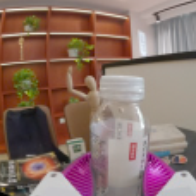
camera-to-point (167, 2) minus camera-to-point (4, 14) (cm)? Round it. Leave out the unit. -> 47
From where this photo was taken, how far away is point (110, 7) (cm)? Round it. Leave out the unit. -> 261
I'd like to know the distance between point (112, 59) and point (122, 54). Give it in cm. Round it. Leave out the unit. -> 33
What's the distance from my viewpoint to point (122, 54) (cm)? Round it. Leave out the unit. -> 298
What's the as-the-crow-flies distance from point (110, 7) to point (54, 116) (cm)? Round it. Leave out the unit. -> 231
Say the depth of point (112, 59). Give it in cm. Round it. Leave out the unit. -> 282
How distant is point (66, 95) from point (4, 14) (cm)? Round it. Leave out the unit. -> 178
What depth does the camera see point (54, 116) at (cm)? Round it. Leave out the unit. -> 241
